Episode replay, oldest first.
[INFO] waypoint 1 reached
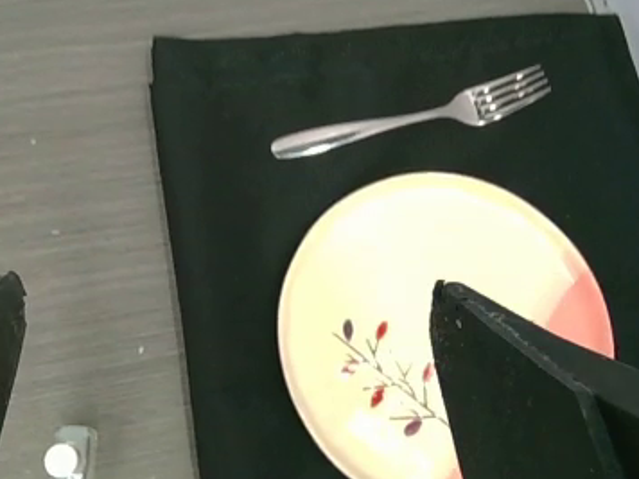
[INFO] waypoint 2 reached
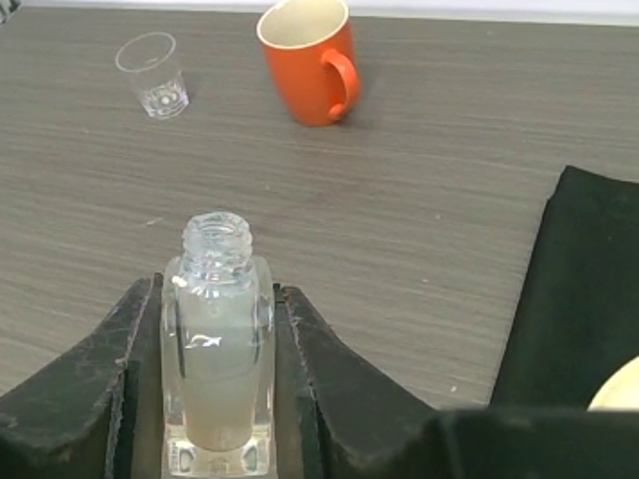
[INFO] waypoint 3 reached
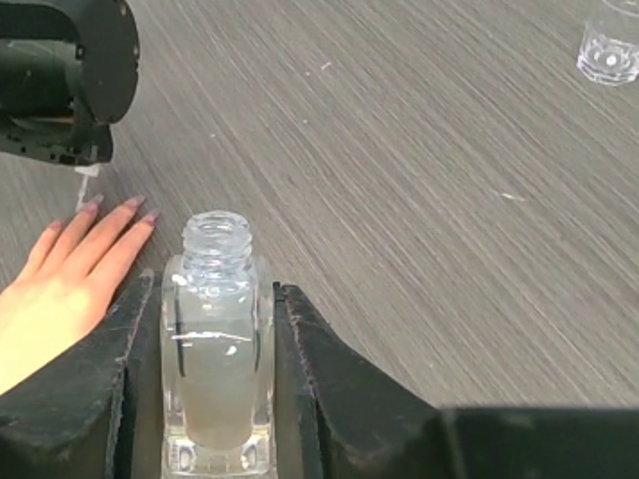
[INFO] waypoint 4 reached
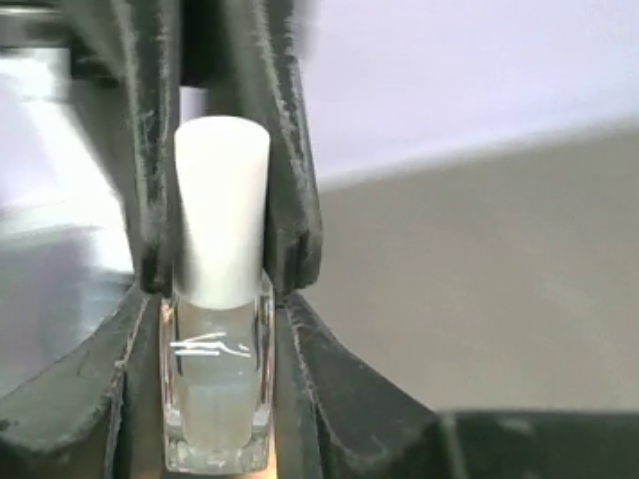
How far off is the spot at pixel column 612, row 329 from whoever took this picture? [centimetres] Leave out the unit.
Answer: 64.9
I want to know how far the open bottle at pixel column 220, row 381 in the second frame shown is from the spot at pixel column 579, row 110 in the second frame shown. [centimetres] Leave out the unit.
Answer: 57.5
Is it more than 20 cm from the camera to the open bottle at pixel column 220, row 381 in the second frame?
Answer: no
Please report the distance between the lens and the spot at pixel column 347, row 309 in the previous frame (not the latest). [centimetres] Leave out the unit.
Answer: 45.3
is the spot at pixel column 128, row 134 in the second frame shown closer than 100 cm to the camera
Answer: yes
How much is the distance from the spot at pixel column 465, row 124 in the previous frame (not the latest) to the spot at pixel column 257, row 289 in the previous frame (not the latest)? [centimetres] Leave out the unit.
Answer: 45.0
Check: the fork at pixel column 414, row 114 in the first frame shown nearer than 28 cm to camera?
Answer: no
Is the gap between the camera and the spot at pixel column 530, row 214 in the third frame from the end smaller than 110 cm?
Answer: yes
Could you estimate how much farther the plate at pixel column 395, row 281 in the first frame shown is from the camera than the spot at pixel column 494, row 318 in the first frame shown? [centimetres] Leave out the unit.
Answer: 32.5
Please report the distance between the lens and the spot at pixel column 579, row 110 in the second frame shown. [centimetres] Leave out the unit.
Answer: 63.1
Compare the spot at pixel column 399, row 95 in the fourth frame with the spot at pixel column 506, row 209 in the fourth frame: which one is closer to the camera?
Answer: spot at pixel column 506, row 209 in the fourth frame
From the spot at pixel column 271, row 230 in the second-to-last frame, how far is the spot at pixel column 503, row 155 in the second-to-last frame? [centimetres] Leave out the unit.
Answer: 18.2
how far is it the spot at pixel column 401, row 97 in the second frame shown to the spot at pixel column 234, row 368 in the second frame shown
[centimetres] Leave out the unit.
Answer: 58.7
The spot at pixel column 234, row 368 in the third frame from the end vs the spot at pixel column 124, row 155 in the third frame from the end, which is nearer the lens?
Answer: spot at pixel column 234, row 368 in the third frame from the end
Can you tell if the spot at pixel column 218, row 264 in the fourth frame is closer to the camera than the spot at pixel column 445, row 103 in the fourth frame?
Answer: yes
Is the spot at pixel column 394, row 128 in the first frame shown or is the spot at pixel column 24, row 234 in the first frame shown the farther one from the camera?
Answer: spot at pixel column 394, row 128 in the first frame shown
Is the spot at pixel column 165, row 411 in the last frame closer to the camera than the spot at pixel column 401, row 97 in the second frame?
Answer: yes
